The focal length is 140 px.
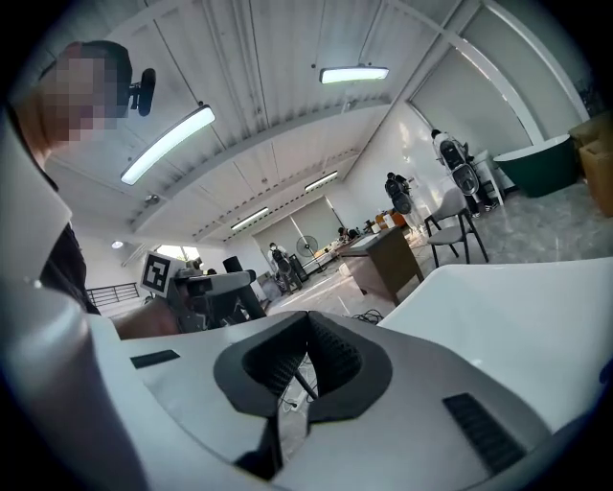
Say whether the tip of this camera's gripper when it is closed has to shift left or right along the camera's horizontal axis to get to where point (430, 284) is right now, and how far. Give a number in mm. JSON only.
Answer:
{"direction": "right", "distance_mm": 666}

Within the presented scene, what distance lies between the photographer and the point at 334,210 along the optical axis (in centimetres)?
475.5

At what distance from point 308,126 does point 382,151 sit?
8.534 feet

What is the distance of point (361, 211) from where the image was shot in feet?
17.713

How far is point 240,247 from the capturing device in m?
4.814

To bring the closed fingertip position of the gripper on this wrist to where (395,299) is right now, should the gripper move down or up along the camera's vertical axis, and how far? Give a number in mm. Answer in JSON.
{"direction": "down", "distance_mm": 576}

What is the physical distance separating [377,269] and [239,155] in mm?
2410

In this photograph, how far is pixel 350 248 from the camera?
1.848 meters

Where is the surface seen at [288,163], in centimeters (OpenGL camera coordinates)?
(-44.0, 181.5, -323.6)

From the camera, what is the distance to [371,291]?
172.4 cm

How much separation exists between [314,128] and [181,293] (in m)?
3.242

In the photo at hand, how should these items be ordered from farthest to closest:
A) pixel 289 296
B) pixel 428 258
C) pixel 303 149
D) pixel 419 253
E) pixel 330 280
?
pixel 289 296 > pixel 330 280 > pixel 303 149 > pixel 419 253 > pixel 428 258

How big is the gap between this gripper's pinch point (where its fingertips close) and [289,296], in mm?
4520

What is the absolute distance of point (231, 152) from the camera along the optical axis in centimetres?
185.7

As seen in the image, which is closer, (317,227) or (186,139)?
(186,139)

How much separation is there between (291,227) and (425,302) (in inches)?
177.48

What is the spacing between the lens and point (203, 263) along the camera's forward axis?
4.443 metres

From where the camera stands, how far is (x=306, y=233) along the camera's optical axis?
186.43 inches

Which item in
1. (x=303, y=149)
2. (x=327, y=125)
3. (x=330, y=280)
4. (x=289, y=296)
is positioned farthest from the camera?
(x=289, y=296)

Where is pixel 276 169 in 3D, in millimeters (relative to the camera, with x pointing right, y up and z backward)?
(-725, 1642, -3177)

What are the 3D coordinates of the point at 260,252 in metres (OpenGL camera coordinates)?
(-1.622, -0.477, -4.829)

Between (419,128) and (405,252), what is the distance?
304.8 cm

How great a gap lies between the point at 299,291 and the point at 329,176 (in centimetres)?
362.4

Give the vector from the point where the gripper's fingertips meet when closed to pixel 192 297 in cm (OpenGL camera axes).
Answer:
(-17.4, -4.1, -7.9)

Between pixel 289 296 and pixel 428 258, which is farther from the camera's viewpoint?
pixel 289 296

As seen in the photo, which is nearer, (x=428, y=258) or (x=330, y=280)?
(x=428, y=258)

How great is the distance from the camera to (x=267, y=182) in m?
3.530
